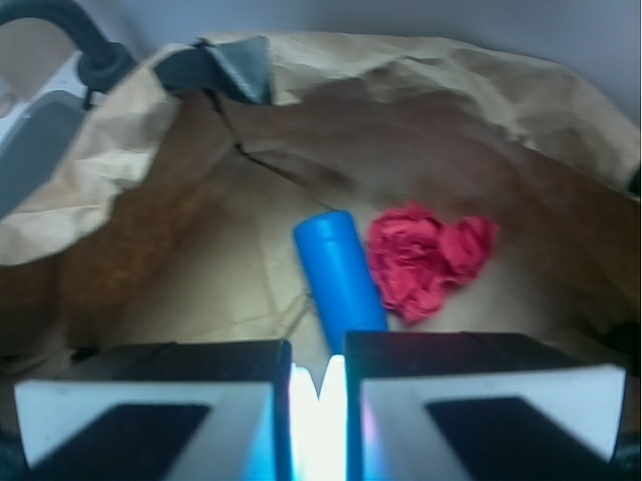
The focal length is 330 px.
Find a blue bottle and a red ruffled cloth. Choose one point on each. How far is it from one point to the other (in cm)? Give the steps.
Blue bottle: pixel (331, 251), depth ≈ 16.9 cm
Red ruffled cloth: pixel (422, 256), depth ≈ 16.3 cm
Offset in the image plane ≈ 4.5 cm
Depth offset = 16.9 - 16.3 = 0.6 cm
Distance = √(offset in the image plane² + depth offset²) = √(4.5² + 0.6²) = 4.5 cm
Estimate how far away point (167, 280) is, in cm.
20.5
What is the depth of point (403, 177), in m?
0.190
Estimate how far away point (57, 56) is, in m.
0.313
